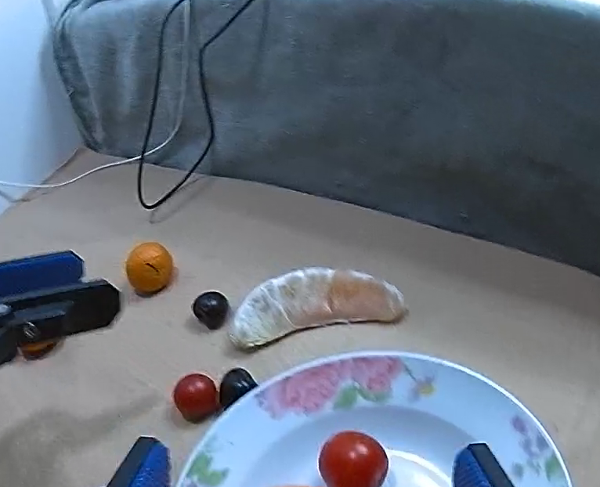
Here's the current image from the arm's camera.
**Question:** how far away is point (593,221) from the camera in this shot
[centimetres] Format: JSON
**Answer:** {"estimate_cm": 28.3}

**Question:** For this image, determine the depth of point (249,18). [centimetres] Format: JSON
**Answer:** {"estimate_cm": 34.6}

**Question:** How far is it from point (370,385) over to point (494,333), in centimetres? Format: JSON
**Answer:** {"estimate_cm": 9.5}

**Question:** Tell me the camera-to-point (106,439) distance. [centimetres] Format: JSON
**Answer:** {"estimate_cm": 25.1}

